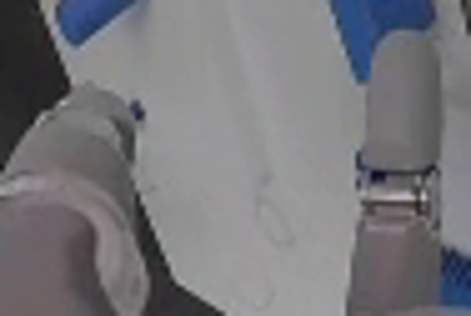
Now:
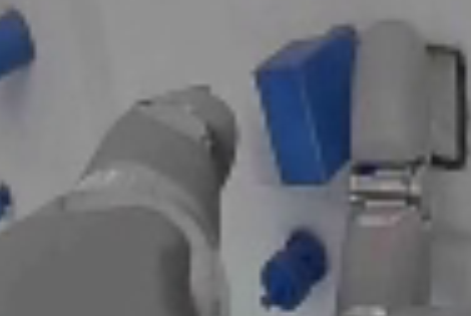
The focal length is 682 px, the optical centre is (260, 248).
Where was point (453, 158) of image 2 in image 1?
out of view
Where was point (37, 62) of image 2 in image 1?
out of view
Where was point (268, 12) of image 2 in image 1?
out of view
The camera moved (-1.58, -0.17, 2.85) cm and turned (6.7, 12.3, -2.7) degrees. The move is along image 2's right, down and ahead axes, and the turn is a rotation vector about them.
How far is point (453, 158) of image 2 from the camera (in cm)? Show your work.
In image 1: out of view, so can't triangulate
Depth by eye ≈ 14.3 cm
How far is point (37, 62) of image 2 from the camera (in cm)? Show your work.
In image 1: out of view, so can't triangulate
Depth by eye ≈ 21.9 cm
